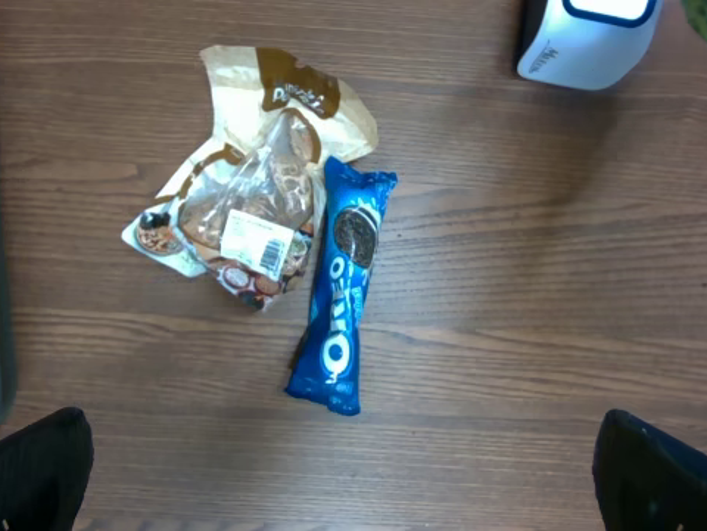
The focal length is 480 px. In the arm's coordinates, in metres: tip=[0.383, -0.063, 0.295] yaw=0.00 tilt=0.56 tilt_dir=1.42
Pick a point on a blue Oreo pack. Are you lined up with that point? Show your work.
Blue Oreo pack: at (326, 375)
Spot straight below the gripper: (301, 341)
Error right in the image: about 0.018 m
Error up in the image: about -0.023 m
Image right, in the arm's axes = (cos(yaw), sin(yaw)) = (cos(0.00), sin(0.00)) = (1.000, 0.000)
Image up, in the arm's axes = (-sin(yaw), cos(yaw)) = (0.000, 1.000)
Move = error right * image right + error up * image up = 0.018 * (1.000, 0.000) + (-0.023) * (0.000, 1.000) = (0.018, -0.023) m
Goal = tip + move = (0.383, -0.063) + (0.018, -0.023) = (0.401, -0.086) m
Distance to move = sqrt(0.018^2 + (-0.023)^2) = 0.029 m
Lined up (within 0.02 m)? 0.029 >= 0.02, so no
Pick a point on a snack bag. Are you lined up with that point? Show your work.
Snack bag: at (227, 226)
Spot straight below the gripper: (301, 341)
Error right in the image: about -0.056 m
Error up in the image: about 0.086 m
Image right, in the arm's axes = (cos(yaw), sin(yaw)) = (cos(0.00), sin(0.00)) = (1.000, 0.000)
Image up, in the arm's axes = (-sin(yaw), cos(yaw)) = (0.000, 1.000)
Move = error right * image right + error up * image up = -0.056 * (1.000, 0.000) + 0.086 * (0.000, 1.000) = (-0.056, 0.086) m
Goal = tip + move = (0.383, -0.063) + (-0.056, 0.086) = (0.327, 0.023) m
Distance to move = sqrt((-0.056)^2 + 0.086^2) = 0.103 m
Lined up (within 0.02 m)? 0.103 >= 0.02, so no
